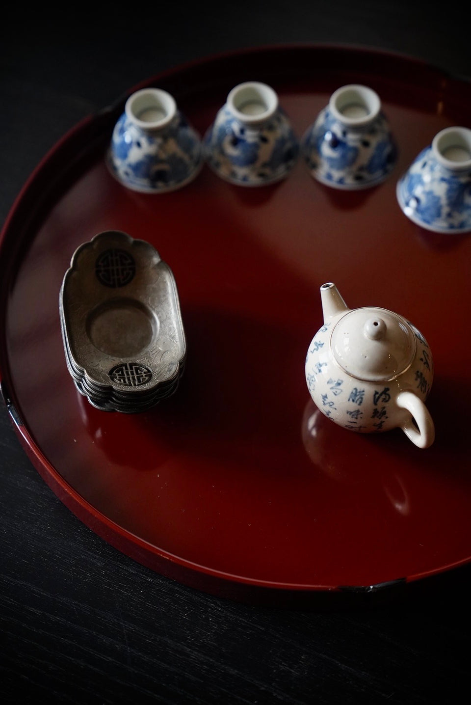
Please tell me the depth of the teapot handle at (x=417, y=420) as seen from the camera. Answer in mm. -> roughly 638 mm
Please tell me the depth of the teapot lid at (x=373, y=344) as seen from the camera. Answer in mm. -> roughly 631 mm
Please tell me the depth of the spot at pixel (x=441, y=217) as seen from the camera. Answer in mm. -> roughly 766 mm
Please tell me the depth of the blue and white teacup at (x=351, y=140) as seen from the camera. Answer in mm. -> roughly 775 mm
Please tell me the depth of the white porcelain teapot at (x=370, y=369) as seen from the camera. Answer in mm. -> roughly 635 mm
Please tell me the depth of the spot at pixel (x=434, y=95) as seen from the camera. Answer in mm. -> roughly 846 mm
